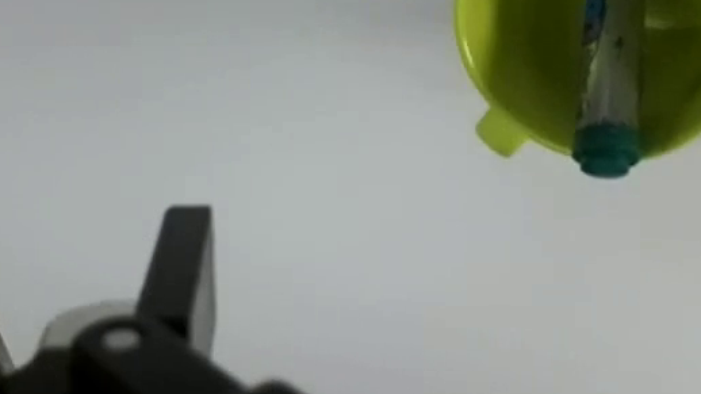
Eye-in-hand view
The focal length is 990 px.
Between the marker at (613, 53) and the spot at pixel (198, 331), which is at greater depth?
The marker at (613, 53)
